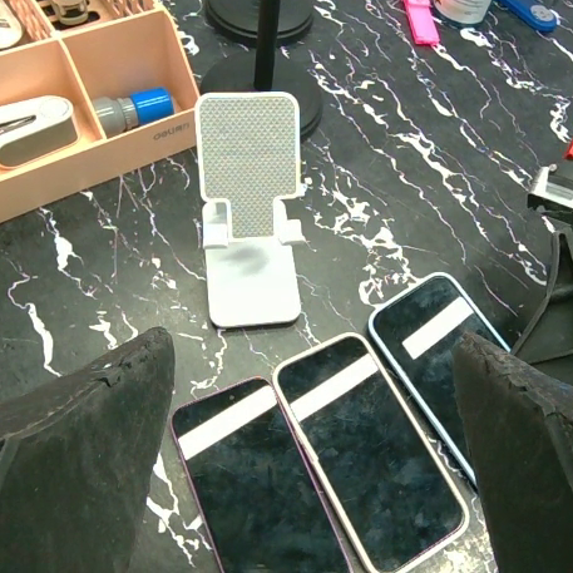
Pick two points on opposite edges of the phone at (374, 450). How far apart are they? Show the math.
Actual size: about 7.5 cm
Edge pixels: (321, 480), (419, 426)
Apparent size = sqrt((419 - 321)^2 + (480 - 426)^2) = 112 px
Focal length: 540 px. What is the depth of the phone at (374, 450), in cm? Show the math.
Depth = focal length * actual size / apparent size = 540 * 7.5 / 112 = 36.2 cm
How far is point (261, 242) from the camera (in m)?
0.421
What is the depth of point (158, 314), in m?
0.389
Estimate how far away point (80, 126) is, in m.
0.418
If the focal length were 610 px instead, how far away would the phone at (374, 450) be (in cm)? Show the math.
Depth = focal length * actual size / apparent size = 610 * 7.5 / 112 = 40.8 cm
